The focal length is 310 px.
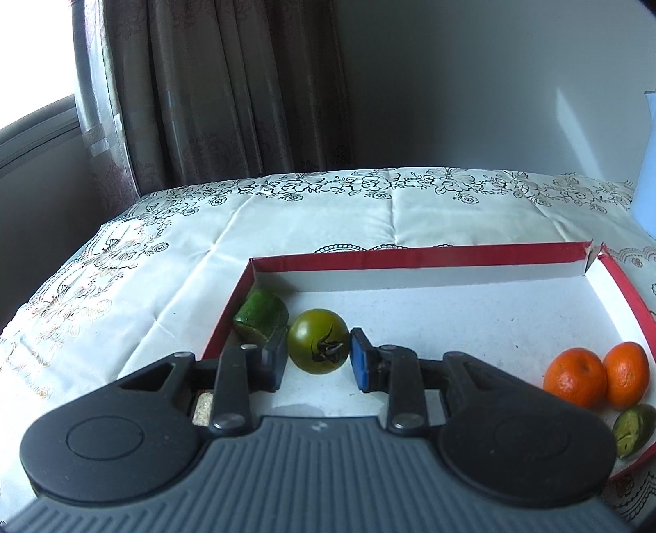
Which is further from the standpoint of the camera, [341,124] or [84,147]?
[341,124]

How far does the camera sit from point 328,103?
1.070m

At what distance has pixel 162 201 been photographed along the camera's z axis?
49.7 centimetres

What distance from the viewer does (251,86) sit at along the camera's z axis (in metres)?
0.720

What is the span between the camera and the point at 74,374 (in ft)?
0.633

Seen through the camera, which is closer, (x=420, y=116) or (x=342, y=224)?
(x=342, y=224)

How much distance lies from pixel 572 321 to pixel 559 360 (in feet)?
0.254

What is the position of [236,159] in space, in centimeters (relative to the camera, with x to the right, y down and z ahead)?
(-21.7, -26.1, 75.1)

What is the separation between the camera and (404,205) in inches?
14.40

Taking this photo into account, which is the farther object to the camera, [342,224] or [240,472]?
[342,224]

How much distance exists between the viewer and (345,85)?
1056mm

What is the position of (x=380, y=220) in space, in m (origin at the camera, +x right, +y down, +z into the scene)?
(0.070, -0.045, 0.341)

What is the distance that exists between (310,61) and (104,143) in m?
0.731

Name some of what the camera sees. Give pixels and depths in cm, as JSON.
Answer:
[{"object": "cut green fruit", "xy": [263, 314], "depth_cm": 19.9}, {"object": "green tomato", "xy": [319, 347], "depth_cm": 14.2}]

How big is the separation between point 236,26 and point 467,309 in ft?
2.714

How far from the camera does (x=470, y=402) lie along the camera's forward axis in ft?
0.211

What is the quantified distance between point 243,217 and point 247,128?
48.1 cm

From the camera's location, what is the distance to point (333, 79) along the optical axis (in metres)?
1.039
